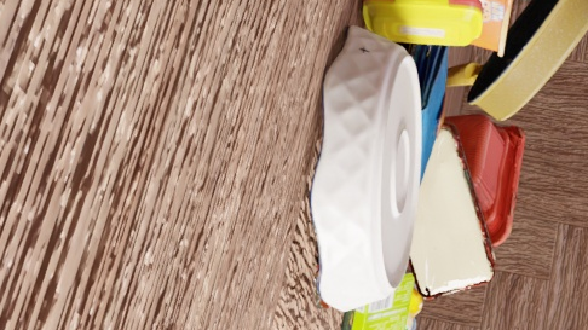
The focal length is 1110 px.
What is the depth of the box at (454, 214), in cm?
113.5
